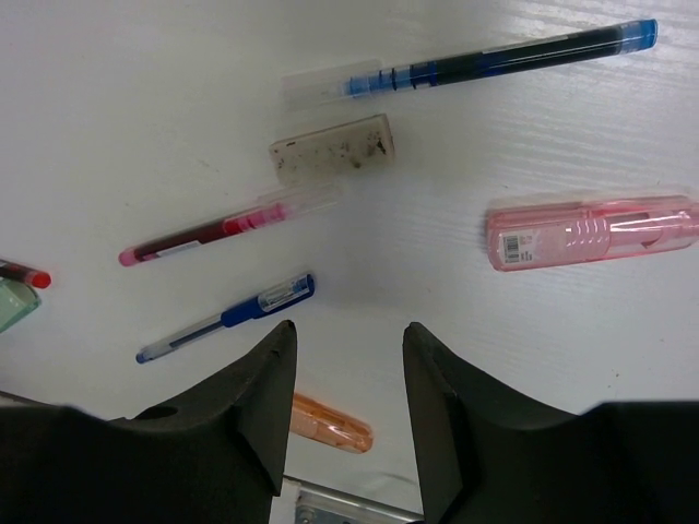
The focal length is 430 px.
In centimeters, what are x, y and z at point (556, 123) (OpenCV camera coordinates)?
(8.0, -5.8, 17.1)

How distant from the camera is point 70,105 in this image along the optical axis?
0.214 m

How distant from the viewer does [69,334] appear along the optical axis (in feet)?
0.981

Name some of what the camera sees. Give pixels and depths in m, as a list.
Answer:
- blue pen (481, 59): 0.162 m

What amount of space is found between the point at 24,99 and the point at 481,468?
270mm

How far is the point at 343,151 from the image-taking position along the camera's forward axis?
18.5 cm

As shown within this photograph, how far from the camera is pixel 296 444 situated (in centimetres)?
30.2

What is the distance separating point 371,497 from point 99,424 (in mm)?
318

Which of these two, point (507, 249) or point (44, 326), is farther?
point (44, 326)

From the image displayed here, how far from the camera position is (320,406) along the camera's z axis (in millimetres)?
277

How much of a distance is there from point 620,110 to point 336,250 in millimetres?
136

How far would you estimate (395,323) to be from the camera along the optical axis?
235 mm

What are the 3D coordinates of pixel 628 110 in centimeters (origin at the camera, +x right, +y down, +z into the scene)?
(10.5, -6.0, 16.4)

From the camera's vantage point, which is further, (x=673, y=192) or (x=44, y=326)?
(x=44, y=326)

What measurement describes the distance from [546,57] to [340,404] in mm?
218

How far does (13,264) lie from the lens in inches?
10.88

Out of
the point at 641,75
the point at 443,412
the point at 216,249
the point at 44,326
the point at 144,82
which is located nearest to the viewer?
the point at 443,412

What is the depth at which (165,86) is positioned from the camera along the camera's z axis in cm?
19.9
